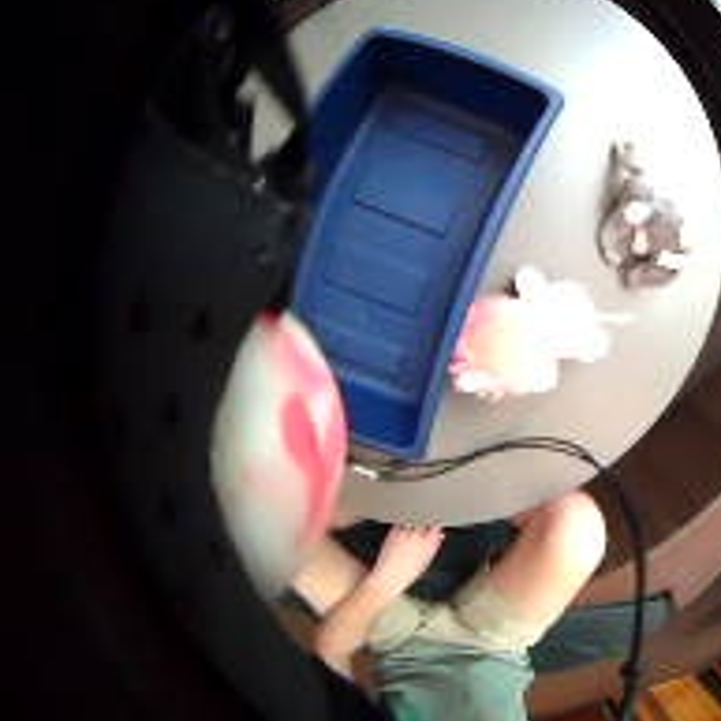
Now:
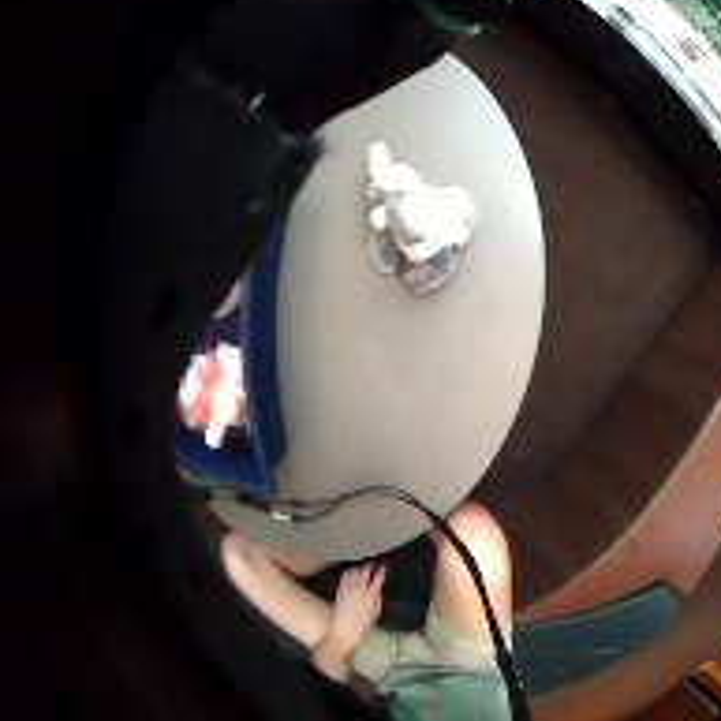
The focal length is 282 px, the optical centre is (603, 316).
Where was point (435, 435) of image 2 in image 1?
[590, 418]
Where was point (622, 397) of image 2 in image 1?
[676, 417]
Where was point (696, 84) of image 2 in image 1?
out of view
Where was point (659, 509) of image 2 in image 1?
[700, 524]
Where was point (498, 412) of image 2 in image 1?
[648, 409]
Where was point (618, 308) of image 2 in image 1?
hidden
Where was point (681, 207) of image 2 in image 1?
out of view
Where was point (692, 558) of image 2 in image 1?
[691, 583]
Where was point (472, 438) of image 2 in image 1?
[619, 428]
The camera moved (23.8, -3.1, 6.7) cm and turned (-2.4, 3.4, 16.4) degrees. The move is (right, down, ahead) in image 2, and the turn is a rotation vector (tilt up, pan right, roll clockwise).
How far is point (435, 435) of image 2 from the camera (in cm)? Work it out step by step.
Same point in image 1: (590, 418)
Lens distortion: too large to triangulate
Depth by eye ~ 34.6 cm
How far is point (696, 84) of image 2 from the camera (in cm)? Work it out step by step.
Same point in image 1: out of view, so can't triangulate
Depth by eye ~ 77.5 cm
